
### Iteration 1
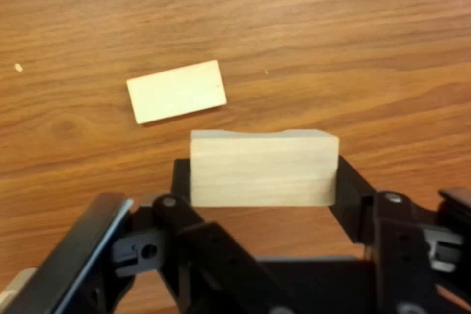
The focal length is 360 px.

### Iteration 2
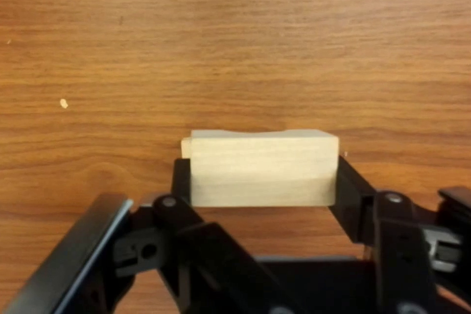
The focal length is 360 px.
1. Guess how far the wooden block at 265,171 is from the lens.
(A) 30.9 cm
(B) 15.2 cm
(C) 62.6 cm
B
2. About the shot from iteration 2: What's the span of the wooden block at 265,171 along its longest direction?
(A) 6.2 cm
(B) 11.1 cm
A
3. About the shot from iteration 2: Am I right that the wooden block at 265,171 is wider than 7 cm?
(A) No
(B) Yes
A
